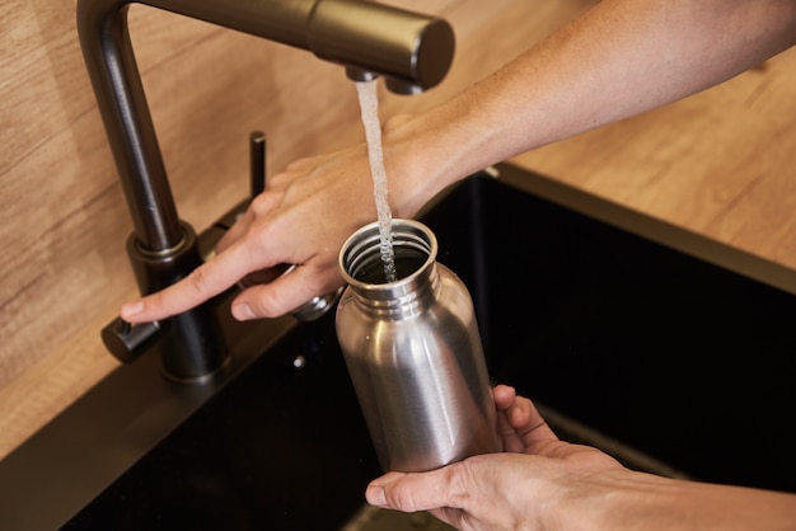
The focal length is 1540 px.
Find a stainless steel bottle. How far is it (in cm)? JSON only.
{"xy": [415, 352], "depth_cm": 80.3}
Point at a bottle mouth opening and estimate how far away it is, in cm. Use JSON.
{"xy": [370, 253], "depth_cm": 82.3}
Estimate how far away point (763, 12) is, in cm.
94.2
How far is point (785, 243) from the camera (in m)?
1.061
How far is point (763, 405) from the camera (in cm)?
102.8
